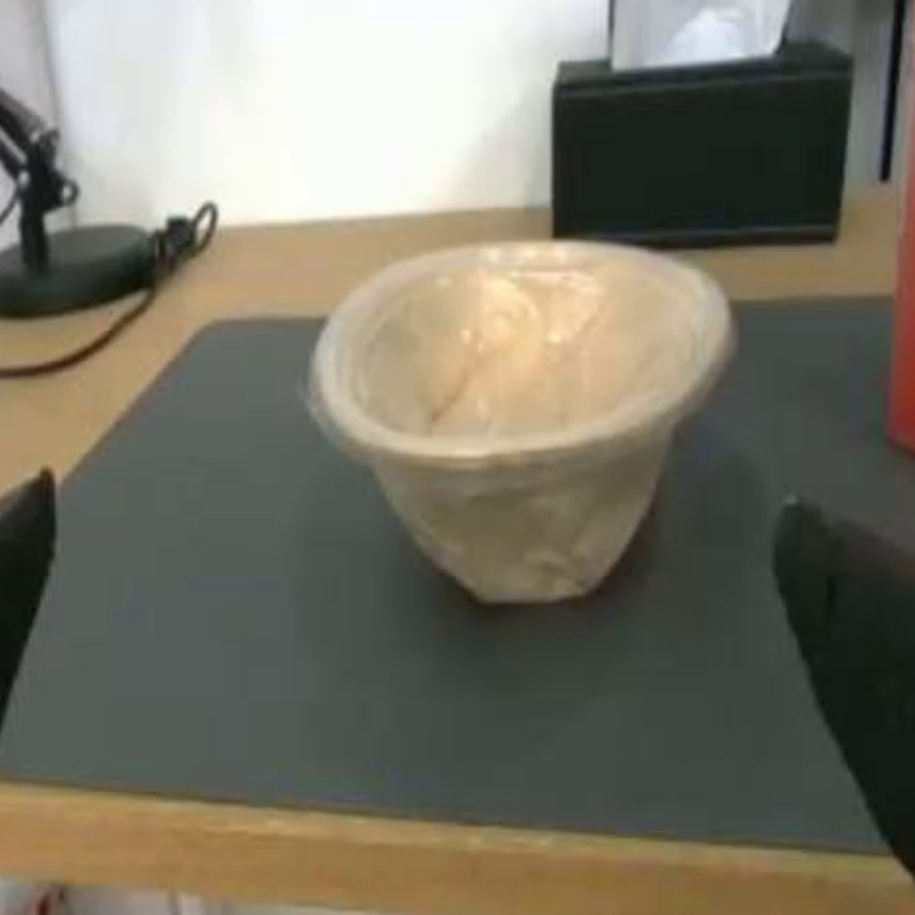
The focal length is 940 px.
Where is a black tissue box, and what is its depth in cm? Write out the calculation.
Position in the image: (696, 152)
Endpoints: (552, 144), (844, 144)
Span in the image = 844 - 552 = 292 px
True span ≈ 19.6 cm
Depth = focal length · true span / span in the image = 940 · 19.6 / 292 = 63.1 cm
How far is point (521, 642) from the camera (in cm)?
33.5
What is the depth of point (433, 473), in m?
0.283
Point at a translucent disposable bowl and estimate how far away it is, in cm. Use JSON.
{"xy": [510, 383], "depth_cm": 41.3}
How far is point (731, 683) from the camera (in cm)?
30.4
